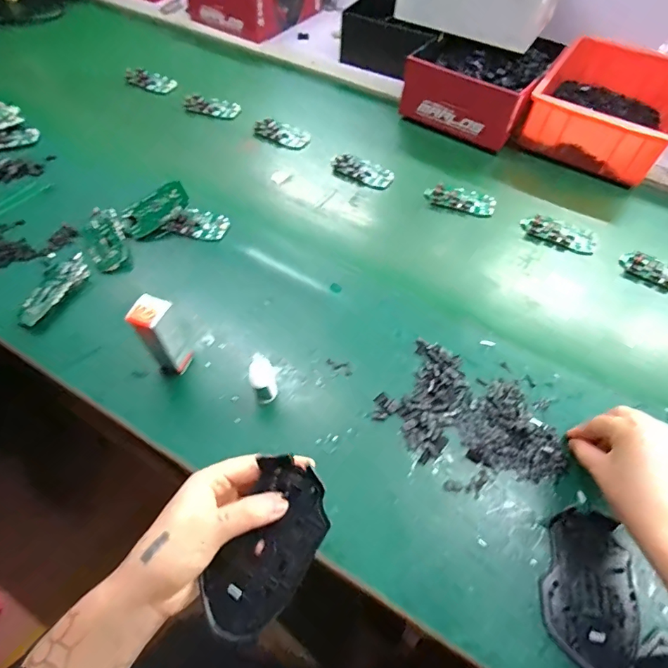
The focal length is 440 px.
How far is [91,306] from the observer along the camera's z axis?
0.501 meters

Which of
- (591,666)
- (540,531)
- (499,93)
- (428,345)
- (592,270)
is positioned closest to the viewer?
(591,666)

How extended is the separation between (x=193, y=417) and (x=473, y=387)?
0.948ft

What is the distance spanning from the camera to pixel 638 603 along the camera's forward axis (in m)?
0.353

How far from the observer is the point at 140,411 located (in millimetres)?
446

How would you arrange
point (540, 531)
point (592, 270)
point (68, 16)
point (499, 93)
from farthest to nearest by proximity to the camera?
point (68, 16), point (499, 93), point (592, 270), point (540, 531)

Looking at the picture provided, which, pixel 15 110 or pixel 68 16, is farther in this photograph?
pixel 68 16

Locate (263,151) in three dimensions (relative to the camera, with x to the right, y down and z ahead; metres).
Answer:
(-0.113, -0.293, 0.701)

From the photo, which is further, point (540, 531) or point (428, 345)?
point (428, 345)

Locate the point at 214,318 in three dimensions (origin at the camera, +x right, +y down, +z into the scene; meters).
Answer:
(-0.136, -0.018, 0.497)

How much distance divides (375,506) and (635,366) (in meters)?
0.348

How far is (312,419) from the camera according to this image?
44.0 centimetres

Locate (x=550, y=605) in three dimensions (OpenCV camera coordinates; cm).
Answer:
(17.5, 21.9, 35.3)

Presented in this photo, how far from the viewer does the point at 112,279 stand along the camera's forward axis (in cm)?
52.6

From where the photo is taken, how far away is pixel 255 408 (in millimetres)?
446

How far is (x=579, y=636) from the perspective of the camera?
1.116 ft

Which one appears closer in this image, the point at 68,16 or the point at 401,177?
the point at 401,177

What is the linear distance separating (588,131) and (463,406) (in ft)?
1.599

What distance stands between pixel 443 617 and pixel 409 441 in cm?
14.4

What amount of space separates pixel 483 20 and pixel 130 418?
0.800 meters

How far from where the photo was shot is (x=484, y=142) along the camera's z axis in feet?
2.309

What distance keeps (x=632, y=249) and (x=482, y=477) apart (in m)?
0.404

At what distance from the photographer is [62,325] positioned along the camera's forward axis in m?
0.488
